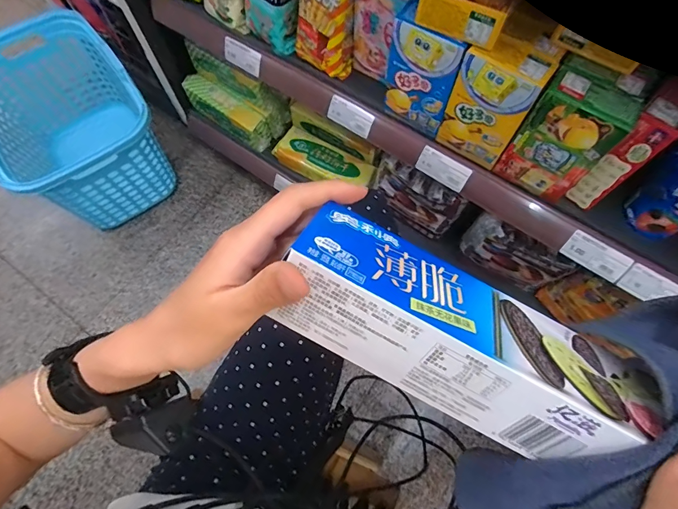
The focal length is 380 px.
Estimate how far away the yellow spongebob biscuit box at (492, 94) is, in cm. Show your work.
Edge pixels: (544, 37), (466, 158)
Real size ≈ 17.9 cm
Apparent size = √((544 − 466)² + (158 − 37)²) = 144 px
Depth = focal length × real size / apparent size = 380 × 17.9 / 144 = 47.2 cm
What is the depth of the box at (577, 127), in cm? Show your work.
Edge pixels: (613, 72), (533, 194)
Real size ≈ 17.4 cm
Apparent size = √((613 − 533)² + (194 − 72)²) = 146 px
Depth = focal length × real size / apparent size = 380 × 17.4 / 146 = 45.3 cm
